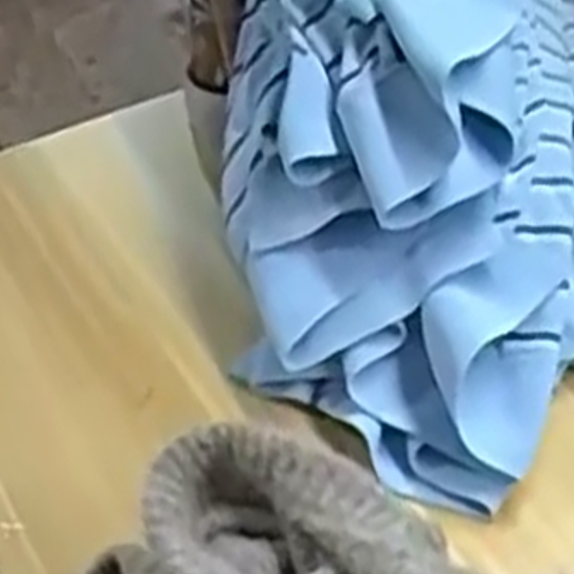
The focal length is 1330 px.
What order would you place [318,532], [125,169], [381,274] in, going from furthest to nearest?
[125,169] > [381,274] > [318,532]

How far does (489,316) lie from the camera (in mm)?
803

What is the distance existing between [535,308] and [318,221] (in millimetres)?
146

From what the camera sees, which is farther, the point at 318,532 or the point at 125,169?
the point at 125,169

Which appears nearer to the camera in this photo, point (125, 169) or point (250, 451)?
point (250, 451)

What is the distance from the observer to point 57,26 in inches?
103.83

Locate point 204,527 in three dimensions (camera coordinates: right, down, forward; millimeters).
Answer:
(-43, 124, 682)

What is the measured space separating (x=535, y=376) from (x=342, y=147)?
0.608ft

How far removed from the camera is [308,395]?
0.842m

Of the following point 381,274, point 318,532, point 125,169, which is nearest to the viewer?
point 318,532

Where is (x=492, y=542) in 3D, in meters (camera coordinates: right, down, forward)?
(0.118, 0.147, 0.761)

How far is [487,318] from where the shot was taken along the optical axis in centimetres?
80.3

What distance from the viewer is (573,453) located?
0.840 meters

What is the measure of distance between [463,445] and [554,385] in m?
0.070

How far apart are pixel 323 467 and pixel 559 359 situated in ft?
0.746

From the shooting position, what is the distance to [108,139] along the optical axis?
1084 millimetres

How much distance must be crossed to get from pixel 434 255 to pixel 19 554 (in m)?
0.334

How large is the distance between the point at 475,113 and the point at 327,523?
28.8 cm

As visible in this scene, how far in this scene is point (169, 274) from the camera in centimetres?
108.8

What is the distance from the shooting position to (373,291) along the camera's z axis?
2.713 feet

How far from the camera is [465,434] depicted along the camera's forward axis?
2.592 ft

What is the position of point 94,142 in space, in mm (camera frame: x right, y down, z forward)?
(-156, -117, 1080)

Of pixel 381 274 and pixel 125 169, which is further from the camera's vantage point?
pixel 125 169
